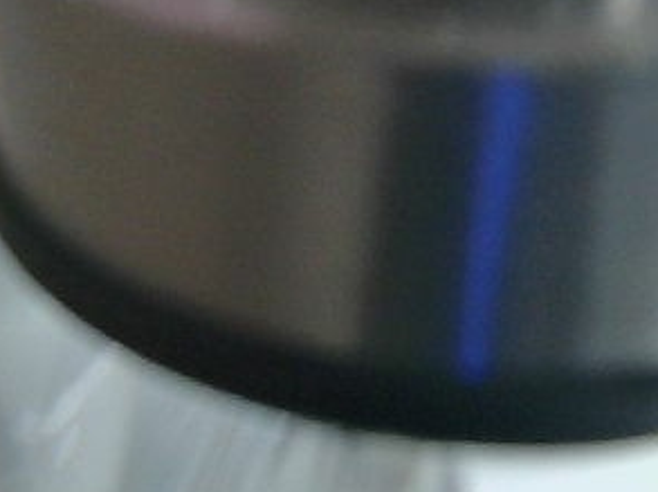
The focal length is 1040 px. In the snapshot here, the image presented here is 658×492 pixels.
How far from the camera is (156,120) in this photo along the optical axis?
0.305 meters

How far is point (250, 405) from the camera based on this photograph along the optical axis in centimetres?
29.1

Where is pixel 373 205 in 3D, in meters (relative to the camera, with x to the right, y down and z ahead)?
(0.013, -0.012, 0.303)

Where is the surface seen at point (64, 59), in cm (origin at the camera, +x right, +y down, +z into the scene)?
(-8.3, -5.8, 31.8)

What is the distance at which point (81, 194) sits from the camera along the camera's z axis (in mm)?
315

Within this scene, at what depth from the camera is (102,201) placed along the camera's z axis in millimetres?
312

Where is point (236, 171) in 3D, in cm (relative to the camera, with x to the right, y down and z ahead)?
(-2.7, -2.2, 30.1)

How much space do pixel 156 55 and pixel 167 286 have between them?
0.069 meters

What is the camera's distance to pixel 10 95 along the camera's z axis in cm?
33.6

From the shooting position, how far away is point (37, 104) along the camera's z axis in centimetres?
32.6

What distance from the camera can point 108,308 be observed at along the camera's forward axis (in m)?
0.308

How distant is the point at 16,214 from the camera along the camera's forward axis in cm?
32.7

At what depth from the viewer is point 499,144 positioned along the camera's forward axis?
312 mm
